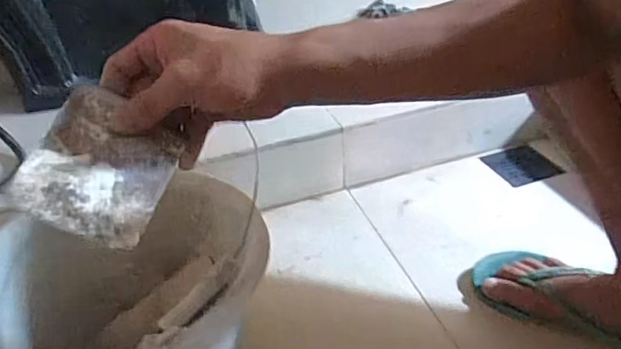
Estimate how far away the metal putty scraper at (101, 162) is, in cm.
33.0
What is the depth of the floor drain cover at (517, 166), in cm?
87.2
